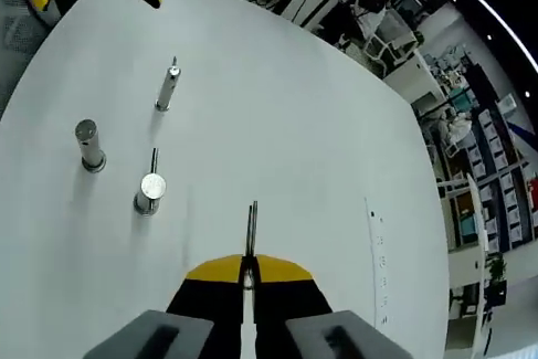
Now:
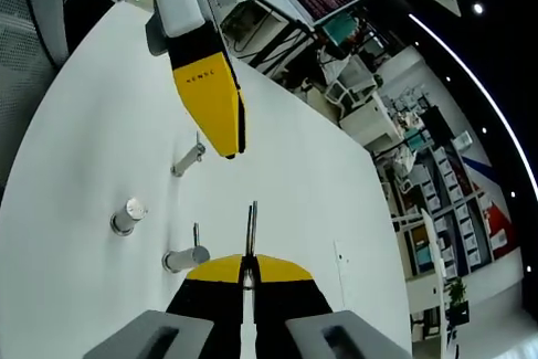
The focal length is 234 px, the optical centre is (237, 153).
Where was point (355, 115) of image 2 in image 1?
[397, 72]
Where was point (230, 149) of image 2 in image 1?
moved
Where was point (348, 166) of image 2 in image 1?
[385, 114]
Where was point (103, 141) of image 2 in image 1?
[85, 84]
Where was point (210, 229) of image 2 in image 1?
[198, 168]
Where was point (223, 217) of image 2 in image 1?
[216, 155]
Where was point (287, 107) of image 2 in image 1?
[309, 47]
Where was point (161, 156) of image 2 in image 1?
[146, 92]
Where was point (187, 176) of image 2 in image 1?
[174, 111]
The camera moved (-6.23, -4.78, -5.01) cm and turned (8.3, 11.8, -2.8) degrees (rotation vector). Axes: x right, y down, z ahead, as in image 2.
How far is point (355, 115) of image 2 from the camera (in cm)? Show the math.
Match in image 1: (397, 72)
Lens distortion: too large to triangulate
Depth by eye ≈ 316.7 cm
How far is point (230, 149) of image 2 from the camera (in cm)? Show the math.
Match in image 1: it moved, so can't triangulate
Depth by eye ≈ 13.2 cm
